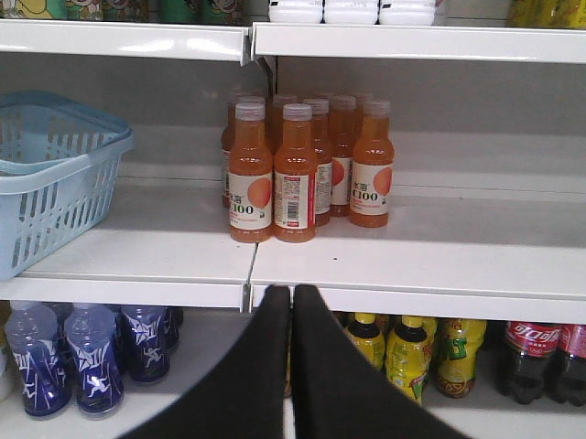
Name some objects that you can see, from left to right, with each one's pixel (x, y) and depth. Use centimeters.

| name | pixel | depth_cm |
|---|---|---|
| light blue plastic basket | [59, 157] | 70.4 |
| orange juice bottle | [227, 137] | 74.3 |
| orange juice bottle | [251, 170] | 62.1 |
| orange juice bottle | [275, 122] | 64.8 |
| orange juice bottle | [296, 161] | 62.6 |
| orange juice bottle | [321, 143] | 67.1 |
| orange juice bottle | [342, 112] | 71.8 |
| orange juice bottle | [362, 98] | 73.0 |
| yellow bottle | [363, 332] | 66.9 |
| orange juice bottle | [374, 154] | 68.7 |
| yellow bottle | [406, 363] | 66.5 |
| yellow bottle | [461, 339] | 73.5 |
| dark cola bottle | [528, 347] | 72.9 |
| dark cola bottle | [567, 373] | 74.7 |

